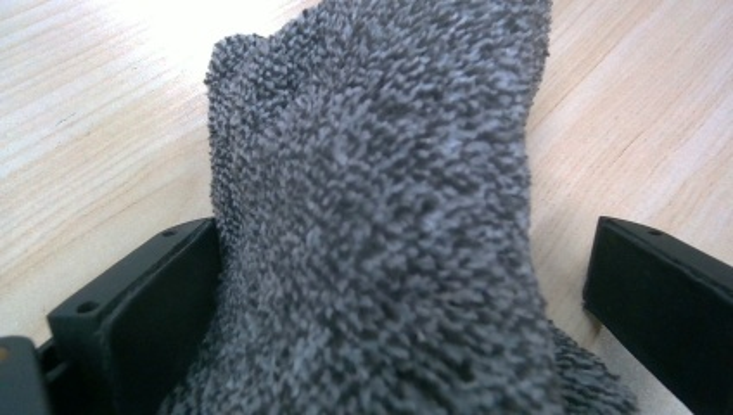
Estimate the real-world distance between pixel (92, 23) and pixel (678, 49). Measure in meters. 0.225 meters
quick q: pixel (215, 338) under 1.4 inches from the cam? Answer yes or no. No
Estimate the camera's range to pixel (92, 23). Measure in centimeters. 14.6 centimeters
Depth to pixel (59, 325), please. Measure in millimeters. 55 millimeters
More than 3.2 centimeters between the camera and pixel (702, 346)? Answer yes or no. Yes
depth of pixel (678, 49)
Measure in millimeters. 139 millimeters
